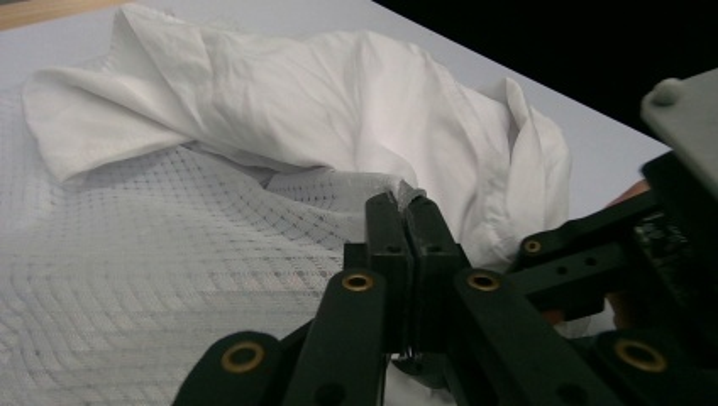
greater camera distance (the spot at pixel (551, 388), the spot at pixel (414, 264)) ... the spot at pixel (414, 264)
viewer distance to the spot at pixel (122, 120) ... 200 mm
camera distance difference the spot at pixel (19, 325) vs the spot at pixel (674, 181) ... 47 mm
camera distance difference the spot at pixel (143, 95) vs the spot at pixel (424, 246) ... 118 mm
